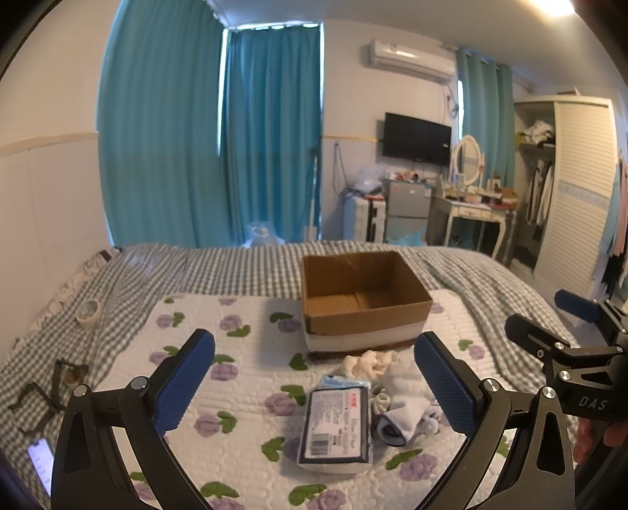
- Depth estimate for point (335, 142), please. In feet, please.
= 6.7
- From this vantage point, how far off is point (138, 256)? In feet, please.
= 2.4
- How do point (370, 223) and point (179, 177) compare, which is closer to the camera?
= point (179, 177)
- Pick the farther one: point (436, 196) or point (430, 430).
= point (436, 196)
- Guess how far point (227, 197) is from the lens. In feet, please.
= 7.3
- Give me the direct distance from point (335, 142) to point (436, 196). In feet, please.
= 3.6
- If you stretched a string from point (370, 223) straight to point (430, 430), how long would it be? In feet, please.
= 5.9
